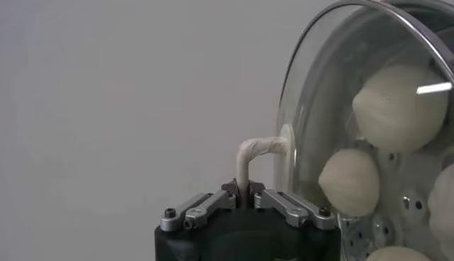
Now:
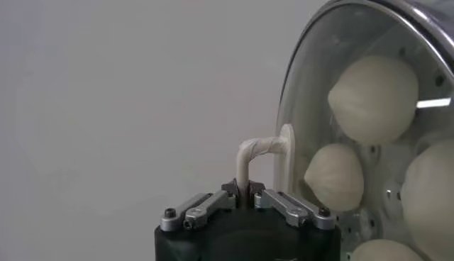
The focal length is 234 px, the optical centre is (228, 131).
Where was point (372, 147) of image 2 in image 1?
[391, 154]
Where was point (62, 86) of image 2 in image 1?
[76, 74]
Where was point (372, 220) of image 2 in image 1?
[386, 227]
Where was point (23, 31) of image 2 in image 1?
[41, 17]
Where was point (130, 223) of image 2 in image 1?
[135, 215]
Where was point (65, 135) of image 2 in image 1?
[76, 123]
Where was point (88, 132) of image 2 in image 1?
[98, 122]
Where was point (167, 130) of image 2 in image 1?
[177, 125]
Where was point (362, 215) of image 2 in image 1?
[376, 221]
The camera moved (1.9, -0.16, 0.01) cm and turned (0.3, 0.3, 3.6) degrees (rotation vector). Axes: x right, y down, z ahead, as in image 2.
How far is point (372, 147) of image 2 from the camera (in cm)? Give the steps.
Same point in image 1: (391, 154)
Lens distortion: small
Without the rotation = (391, 154) rotated by (-0.3, -0.3, -3.6) degrees = (390, 145)
Shift in x = 390 - 372 = 18 px
Pixels from centre = 390 - 228 = 162 px
Depth = (focal length * move right - pixels from centre * move ahead) / shift = (234 * 1.9 - 162 * 0.01) / 18 = (444.6 - 1.62) / 18 = 442.98 / 18 = 24.6 cm
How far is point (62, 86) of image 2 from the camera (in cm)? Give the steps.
Same point in image 1: (76, 74)
Lens distortion: small
Without the rotation = (76, 74) rotated by (-0.3, -0.3, -3.6) degrees = (71, 85)
Shift in x = 71 - 62 = 9 px, too small to triangulate
Depth by eye ≈ 51.1 cm
